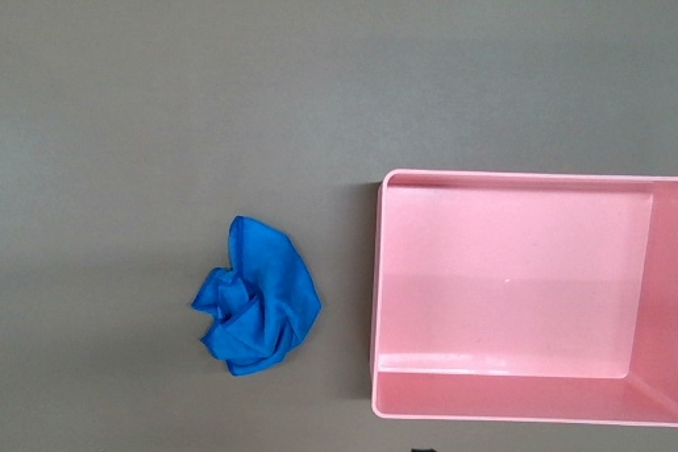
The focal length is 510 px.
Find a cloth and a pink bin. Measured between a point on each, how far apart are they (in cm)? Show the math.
Cloth: pixel (262, 302), depth ~ 56.0 cm
Pink bin: pixel (547, 298), depth ~ 58.0 cm
Offset across the image ~ 32.4 cm
Depth offset = 58.0 - 56.0 = 2.0 cm
Distance = sqrt(offset across the image**2 + depth offset**2) = sqrt(32.4**2 + 2.0**2) = 32.5 cm
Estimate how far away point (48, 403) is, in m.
0.626
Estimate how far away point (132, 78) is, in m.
0.557
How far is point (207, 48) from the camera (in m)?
0.549
